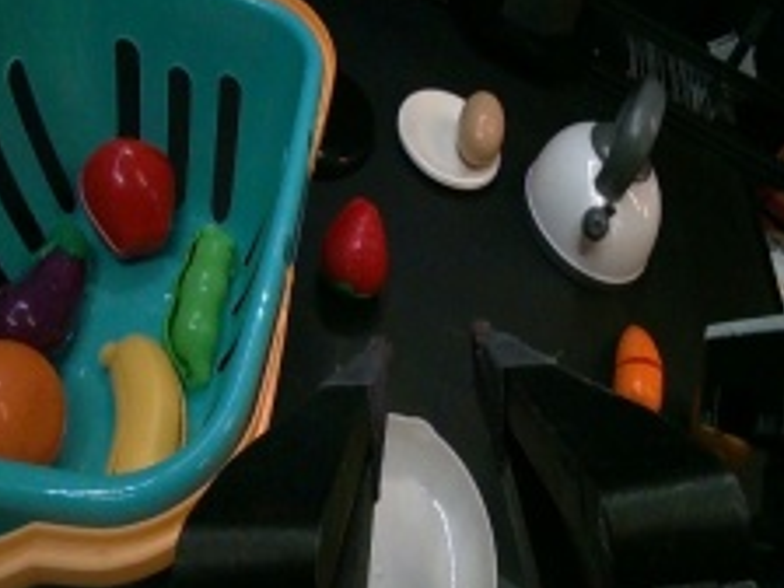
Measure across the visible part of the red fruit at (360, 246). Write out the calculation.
Physical size: about 4.4 cm
Edges: (323, 246), (386, 246)
Size in pixels = 386 - 323 = 63 px
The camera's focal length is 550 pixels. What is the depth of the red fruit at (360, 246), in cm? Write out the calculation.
Depth = focal length * physical size / size in pixels = 550 * 4.4 / 63 = 38.4 cm
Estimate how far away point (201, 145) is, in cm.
36.3
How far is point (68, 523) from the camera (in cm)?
17.3
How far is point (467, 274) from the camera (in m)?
0.456
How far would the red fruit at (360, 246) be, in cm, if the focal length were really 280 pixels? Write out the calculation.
Depth = focal length * physical size / size in pixels = 280 * 4.4 / 63 = 19.6 cm
